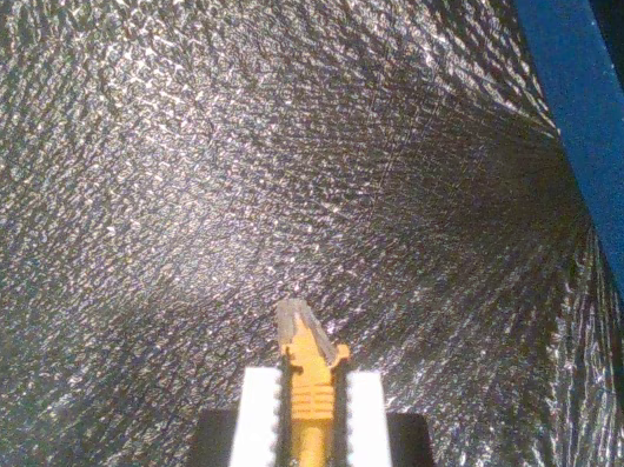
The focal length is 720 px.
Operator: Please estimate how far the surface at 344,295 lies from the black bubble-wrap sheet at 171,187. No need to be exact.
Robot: About 112 mm, straight-line.
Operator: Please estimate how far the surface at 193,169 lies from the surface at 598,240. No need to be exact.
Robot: About 237 mm, straight-line.
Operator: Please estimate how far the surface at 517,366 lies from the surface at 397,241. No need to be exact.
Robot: About 94 mm, straight-line.
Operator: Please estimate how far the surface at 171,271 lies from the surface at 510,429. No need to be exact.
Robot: About 199 mm, straight-line.
